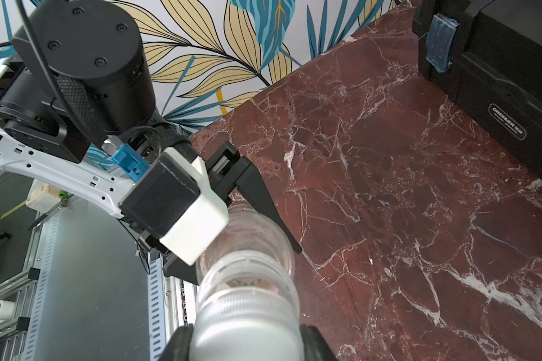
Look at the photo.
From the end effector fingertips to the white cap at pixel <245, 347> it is 1.8 cm.
